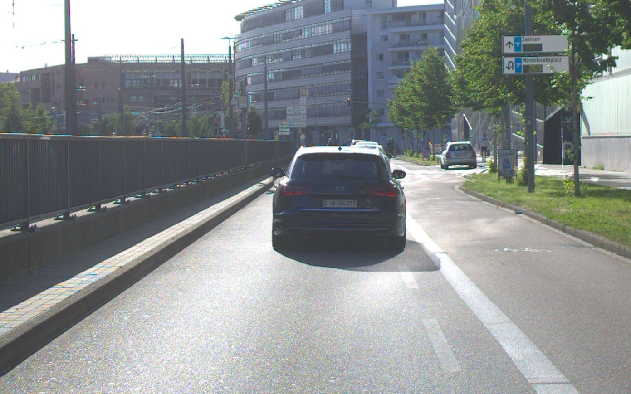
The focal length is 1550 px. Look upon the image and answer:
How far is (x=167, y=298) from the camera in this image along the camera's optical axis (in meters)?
15.1

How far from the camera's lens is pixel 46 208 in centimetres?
1692

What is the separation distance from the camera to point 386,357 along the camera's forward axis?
436 inches

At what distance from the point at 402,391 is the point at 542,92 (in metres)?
36.9

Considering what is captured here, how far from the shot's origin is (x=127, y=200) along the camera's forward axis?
23.1 metres

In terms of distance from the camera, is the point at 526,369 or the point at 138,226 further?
the point at 138,226

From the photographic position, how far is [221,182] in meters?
36.7

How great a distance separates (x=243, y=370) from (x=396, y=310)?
158 inches

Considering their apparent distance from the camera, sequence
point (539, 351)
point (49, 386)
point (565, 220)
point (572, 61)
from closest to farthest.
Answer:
point (49, 386), point (539, 351), point (565, 220), point (572, 61)

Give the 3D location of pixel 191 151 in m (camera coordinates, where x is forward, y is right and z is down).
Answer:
(31.72, -2.53, -0.92)

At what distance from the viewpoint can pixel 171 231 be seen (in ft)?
76.7

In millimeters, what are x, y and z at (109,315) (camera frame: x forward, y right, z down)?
(13583, -1793, 1026)

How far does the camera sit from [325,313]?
13.9 meters

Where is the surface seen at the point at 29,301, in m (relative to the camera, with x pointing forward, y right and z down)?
(13.29, -2.43, 0.88)

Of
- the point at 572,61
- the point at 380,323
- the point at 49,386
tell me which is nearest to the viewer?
the point at 49,386

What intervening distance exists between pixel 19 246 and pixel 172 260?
4236mm

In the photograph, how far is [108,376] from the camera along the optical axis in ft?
33.5

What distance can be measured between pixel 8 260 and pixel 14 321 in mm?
2528

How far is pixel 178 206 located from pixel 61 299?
14.3 m

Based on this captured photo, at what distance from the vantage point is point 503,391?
9.64m

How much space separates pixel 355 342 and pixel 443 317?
1.90 meters

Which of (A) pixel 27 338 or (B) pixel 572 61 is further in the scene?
(B) pixel 572 61

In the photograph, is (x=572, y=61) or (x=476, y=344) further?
(x=572, y=61)
